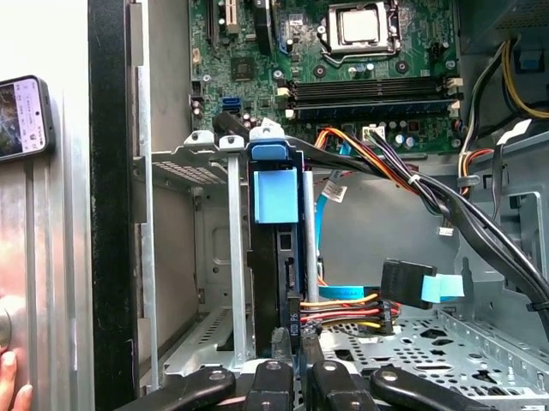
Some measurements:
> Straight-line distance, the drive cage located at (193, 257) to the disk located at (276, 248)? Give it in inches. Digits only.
6.5
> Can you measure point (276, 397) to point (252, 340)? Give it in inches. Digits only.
3.2
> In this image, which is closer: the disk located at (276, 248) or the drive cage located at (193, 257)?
disk
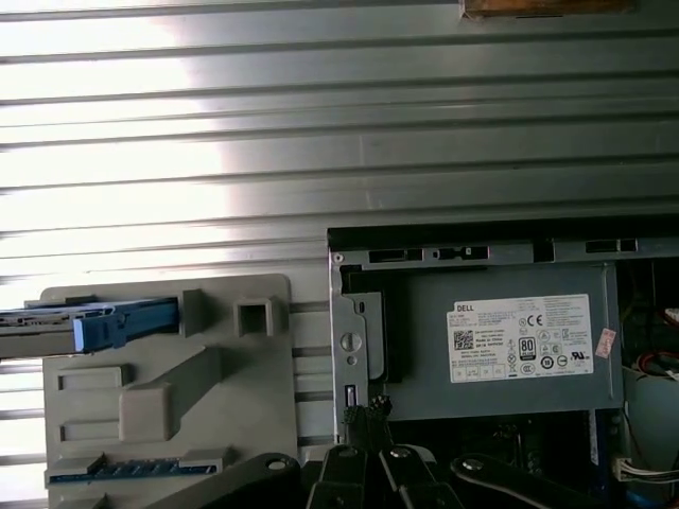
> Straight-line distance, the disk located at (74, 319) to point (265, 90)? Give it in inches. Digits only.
10.0
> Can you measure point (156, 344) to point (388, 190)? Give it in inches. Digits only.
9.6
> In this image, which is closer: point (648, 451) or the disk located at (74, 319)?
disk located at (74, 319)
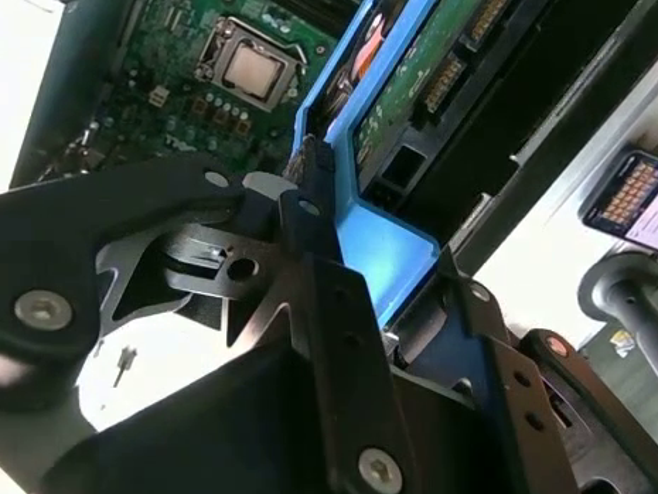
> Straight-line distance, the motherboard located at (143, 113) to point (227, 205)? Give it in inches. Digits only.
14.2
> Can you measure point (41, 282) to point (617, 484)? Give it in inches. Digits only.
3.8
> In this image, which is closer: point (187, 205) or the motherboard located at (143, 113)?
point (187, 205)
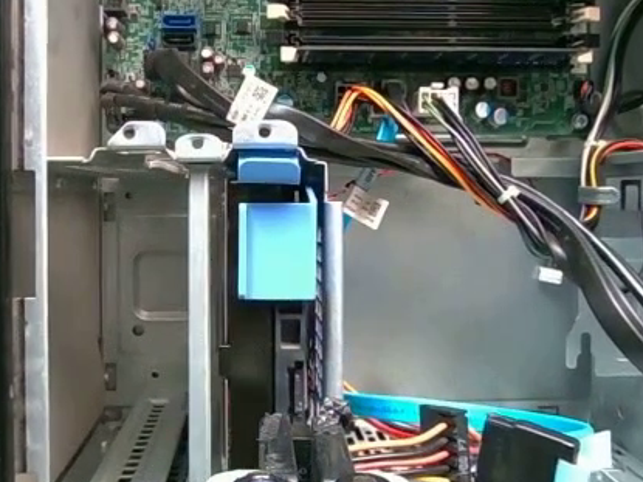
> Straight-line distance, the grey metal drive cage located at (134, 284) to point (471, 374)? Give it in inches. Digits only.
7.4
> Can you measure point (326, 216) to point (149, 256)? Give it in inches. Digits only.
6.5
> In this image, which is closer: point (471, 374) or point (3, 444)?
point (3, 444)
